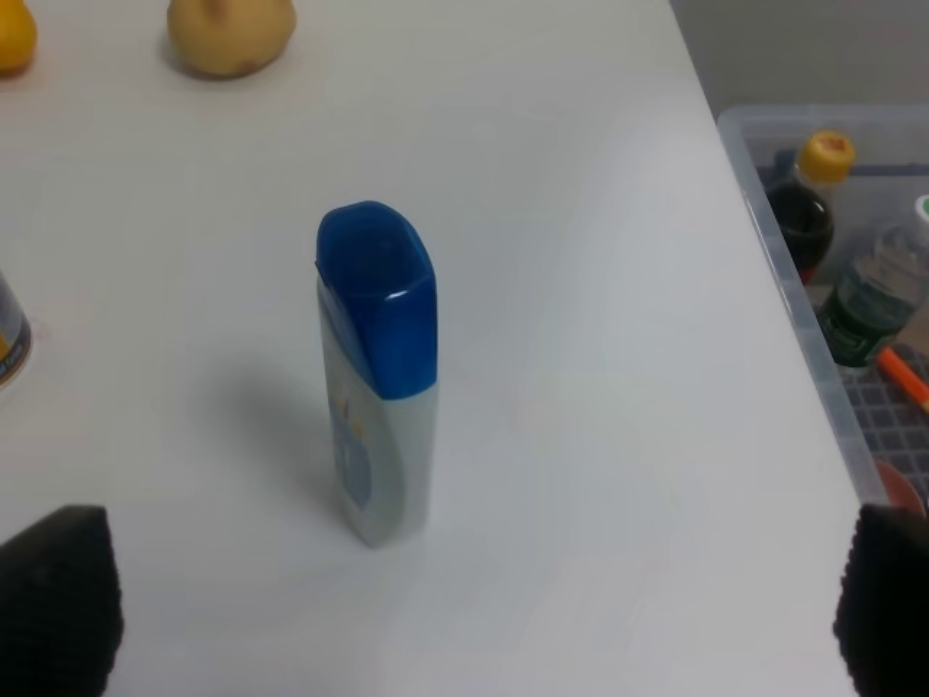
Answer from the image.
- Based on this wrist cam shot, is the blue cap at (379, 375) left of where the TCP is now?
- yes
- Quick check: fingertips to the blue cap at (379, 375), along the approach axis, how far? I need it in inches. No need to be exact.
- 6 in along the approach axis.
